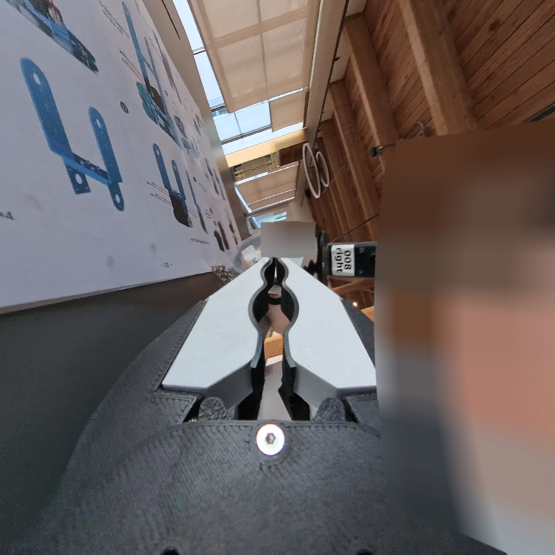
| the bag at pixel (240, 260) z-depth | 170 mm |
| the surface at (191, 247) depth estimate | 167 mm |
| the surface at (213, 302) distance to camera | 96 mm |
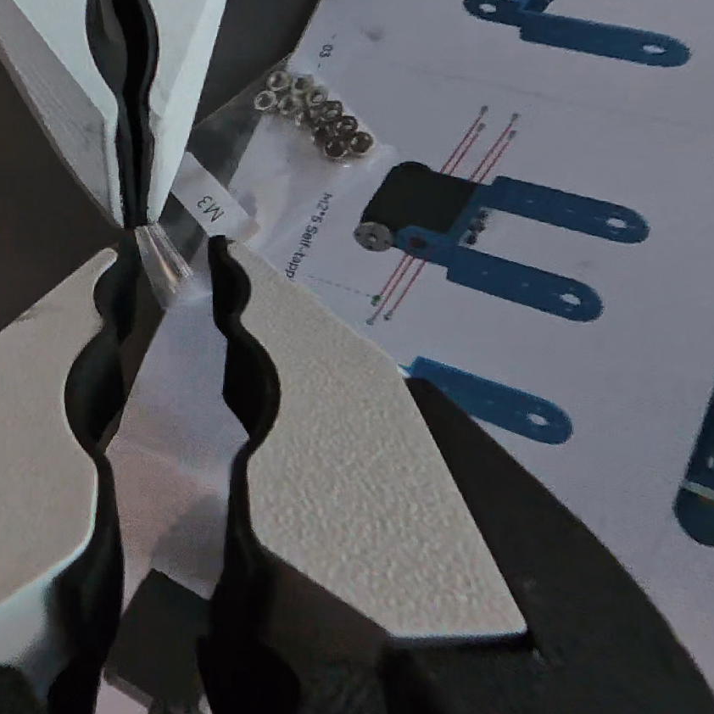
| the nuts at pixel (316, 114) z-depth | 160 mm |
| the surface at (68, 19) depth estimate | 116 mm |
| the surface at (129, 113) distance to camera | 134 mm |
